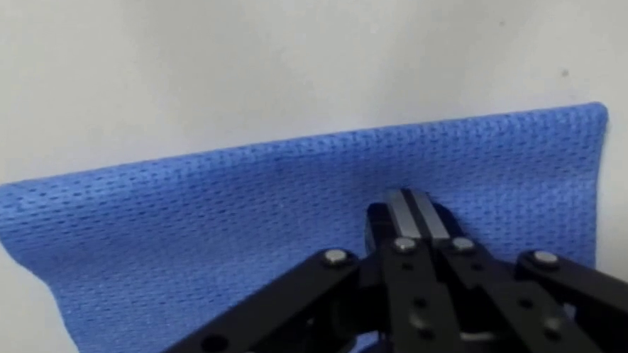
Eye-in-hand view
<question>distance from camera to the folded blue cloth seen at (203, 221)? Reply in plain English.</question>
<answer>6.9 inches or so.</answer>
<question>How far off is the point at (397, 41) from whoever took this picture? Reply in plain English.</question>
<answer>I'd say 6.2 inches.</answer>
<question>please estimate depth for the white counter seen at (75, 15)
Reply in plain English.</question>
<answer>About 5.9 inches from the camera.</answer>
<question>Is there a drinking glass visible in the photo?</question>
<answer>No, there is not.</answer>
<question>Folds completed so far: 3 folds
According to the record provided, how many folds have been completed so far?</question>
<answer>3 folds</answer>
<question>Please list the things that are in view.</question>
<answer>A blue textured cloth, a pale flat surface and a black gripper with metal screws are in view.</answer>
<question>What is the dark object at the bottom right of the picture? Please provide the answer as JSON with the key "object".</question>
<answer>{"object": "robot gripper"}</answer>
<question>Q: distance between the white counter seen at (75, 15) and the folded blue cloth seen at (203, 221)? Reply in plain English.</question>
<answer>approx 2.9 inches</answer>
